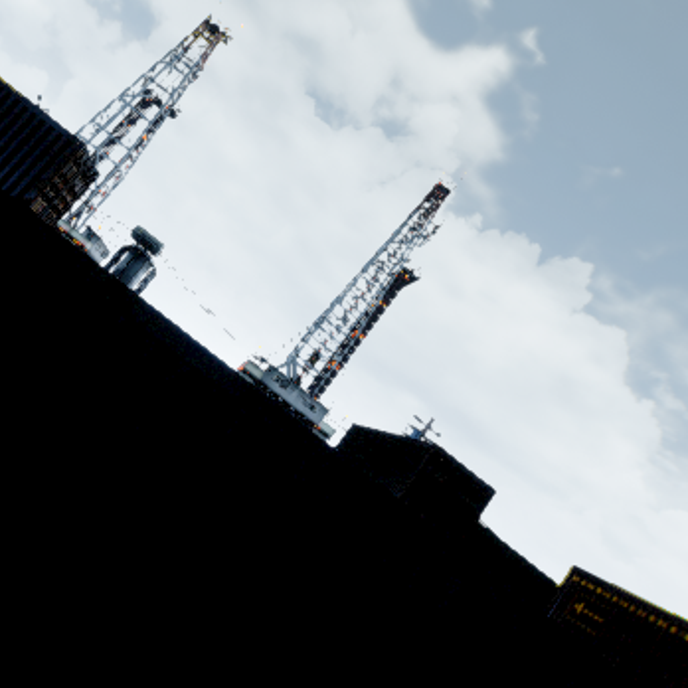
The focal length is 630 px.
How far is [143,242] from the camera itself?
108 ft

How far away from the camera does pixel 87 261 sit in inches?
180

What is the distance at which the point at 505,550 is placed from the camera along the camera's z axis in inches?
1381

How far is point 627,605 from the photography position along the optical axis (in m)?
22.0

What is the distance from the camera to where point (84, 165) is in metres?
17.7

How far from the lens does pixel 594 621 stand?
2268 cm

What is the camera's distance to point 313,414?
195 feet
